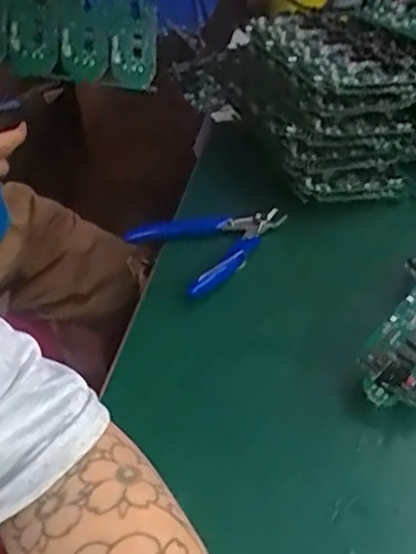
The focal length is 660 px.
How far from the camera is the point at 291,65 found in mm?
577

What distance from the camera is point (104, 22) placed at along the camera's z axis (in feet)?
2.219

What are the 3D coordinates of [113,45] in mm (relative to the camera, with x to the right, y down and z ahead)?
(-93, -227, 677)

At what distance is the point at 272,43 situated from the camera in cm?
61.0

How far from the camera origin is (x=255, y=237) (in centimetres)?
52.8

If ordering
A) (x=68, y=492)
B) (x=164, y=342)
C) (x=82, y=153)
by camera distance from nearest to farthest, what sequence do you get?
(x=68, y=492) → (x=164, y=342) → (x=82, y=153)

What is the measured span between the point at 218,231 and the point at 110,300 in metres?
0.390

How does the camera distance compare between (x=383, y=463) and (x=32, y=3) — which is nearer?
(x=383, y=463)

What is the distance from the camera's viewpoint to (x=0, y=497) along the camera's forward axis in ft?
0.888

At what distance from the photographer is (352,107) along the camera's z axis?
1.829ft

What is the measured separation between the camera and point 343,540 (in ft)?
1.044

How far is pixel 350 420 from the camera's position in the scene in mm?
384

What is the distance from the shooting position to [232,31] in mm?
976

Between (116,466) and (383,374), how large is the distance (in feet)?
0.574

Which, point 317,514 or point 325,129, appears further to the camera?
point 325,129

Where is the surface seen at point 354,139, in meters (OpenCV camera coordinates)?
(0.121, -0.113, 0.564)

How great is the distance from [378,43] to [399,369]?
347 millimetres

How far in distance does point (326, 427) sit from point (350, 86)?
0.283m

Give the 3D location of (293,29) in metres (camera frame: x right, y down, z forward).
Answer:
(0.078, -0.224, 0.628)

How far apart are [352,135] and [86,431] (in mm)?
377

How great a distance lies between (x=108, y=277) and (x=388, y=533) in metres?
0.667

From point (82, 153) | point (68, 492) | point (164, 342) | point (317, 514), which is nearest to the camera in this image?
point (68, 492)
